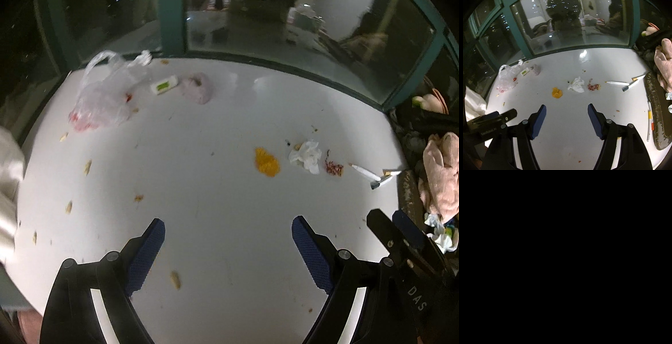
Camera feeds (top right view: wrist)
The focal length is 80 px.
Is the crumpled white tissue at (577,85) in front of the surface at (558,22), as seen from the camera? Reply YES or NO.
YES
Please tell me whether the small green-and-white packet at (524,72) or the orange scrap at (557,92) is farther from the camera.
small green-and-white packet
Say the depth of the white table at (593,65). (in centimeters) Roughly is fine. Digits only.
39
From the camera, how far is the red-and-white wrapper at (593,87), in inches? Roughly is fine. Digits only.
12
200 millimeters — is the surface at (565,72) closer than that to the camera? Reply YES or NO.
NO
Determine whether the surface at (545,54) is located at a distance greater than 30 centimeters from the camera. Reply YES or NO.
YES
